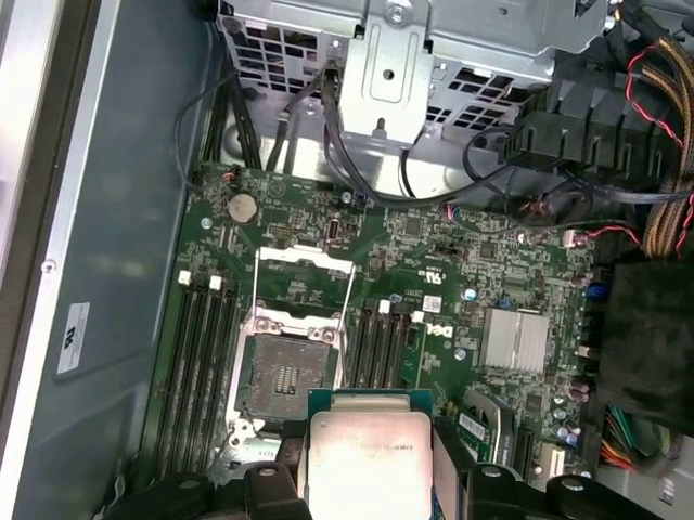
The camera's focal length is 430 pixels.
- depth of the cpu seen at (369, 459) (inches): 6
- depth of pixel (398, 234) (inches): 12
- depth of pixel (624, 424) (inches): 11
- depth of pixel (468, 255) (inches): 13
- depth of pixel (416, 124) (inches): 9
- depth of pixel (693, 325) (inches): 9
